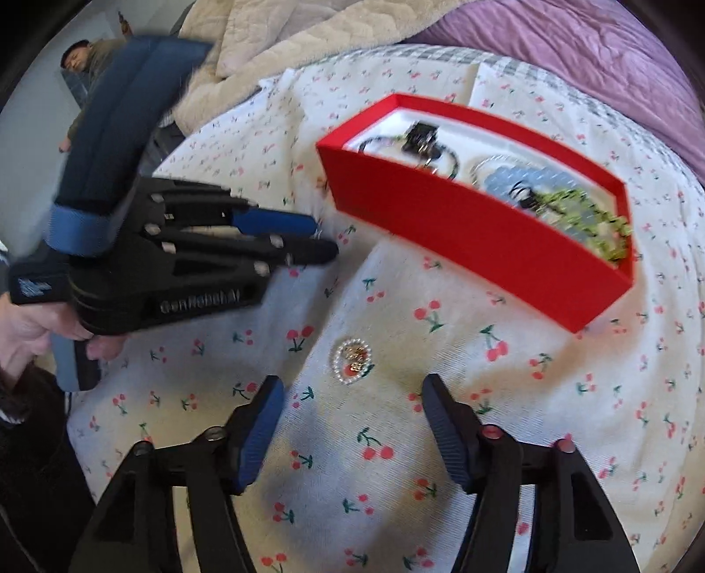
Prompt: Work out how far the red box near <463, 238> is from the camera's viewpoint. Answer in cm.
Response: Estimated at 12 cm.

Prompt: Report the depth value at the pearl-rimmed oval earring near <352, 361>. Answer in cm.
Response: Close to 13 cm.

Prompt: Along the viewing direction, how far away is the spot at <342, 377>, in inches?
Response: Somewhere near 5 in.

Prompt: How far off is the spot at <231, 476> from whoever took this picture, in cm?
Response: It's 6 cm away.

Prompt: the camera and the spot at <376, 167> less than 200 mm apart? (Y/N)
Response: Y

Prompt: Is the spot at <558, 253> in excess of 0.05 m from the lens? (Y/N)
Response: Y

